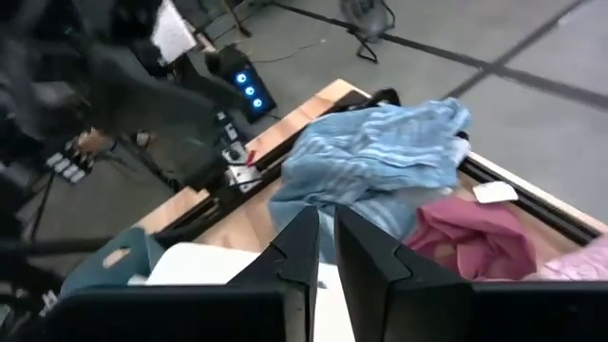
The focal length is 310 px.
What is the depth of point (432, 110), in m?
0.520
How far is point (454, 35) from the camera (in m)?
2.195
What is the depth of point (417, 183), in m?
0.453
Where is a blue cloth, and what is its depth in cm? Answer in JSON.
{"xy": [381, 156], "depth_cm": 49.0}
